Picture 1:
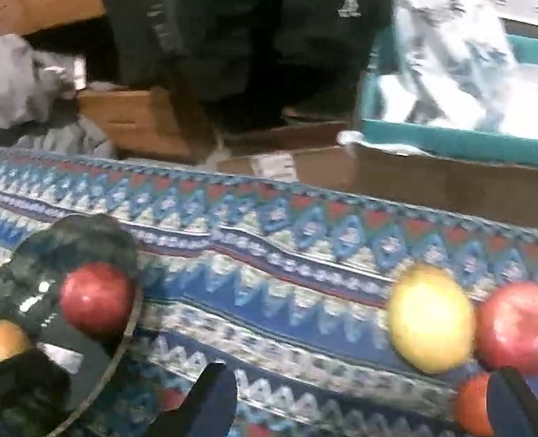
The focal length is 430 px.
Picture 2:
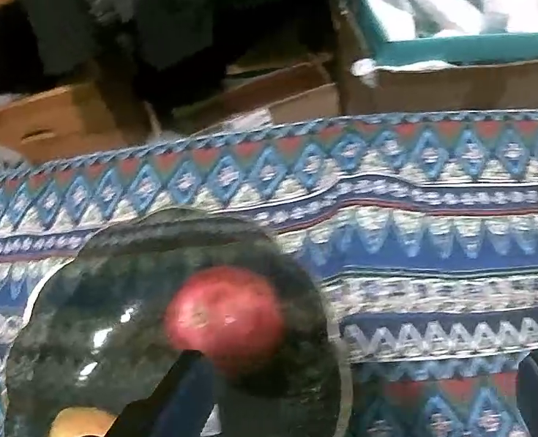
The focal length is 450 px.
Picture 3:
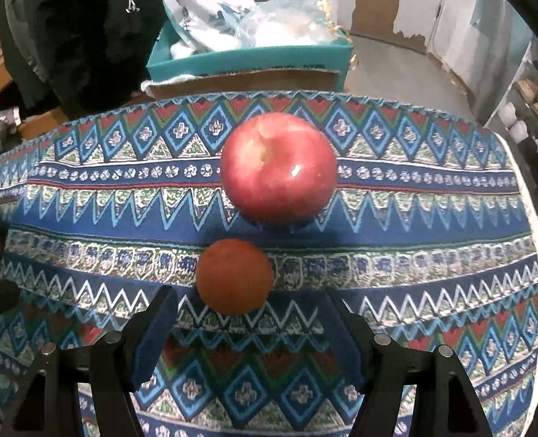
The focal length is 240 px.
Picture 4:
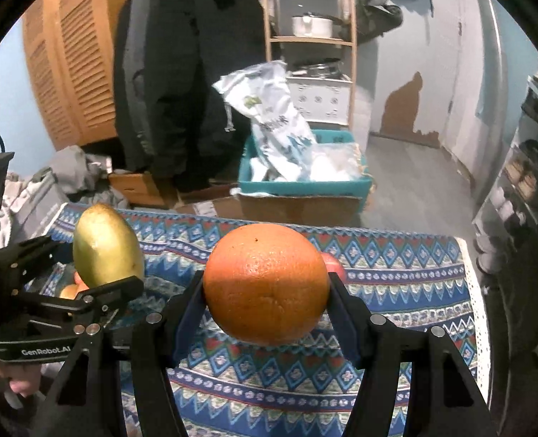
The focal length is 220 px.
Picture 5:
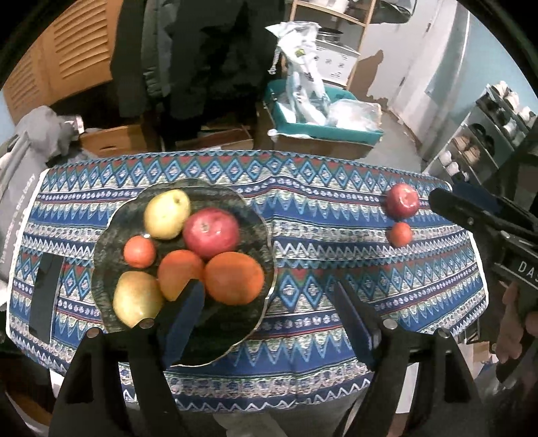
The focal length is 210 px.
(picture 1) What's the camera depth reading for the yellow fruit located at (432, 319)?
26.1 cm
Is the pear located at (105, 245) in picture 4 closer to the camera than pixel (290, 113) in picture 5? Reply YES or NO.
YES
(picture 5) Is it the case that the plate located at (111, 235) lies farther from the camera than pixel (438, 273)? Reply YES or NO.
NO
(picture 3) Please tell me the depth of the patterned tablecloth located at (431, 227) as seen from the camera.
17.1 cm
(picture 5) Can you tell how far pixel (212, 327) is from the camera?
22.2 cm
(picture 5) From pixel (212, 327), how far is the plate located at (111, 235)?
18.6 cm
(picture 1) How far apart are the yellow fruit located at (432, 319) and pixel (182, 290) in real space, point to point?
20.1 cm
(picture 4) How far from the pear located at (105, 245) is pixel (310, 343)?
28.4 cm
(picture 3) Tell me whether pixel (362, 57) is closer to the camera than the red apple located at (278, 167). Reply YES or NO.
NO
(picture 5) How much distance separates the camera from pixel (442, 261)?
34.4 cm
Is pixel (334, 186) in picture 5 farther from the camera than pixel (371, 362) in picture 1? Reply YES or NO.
YES
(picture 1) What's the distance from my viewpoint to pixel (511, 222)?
55.5 cm
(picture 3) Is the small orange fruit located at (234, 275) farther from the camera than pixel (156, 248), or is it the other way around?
pixel (156, 248)
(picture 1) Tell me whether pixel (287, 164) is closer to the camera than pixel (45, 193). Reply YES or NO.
NO
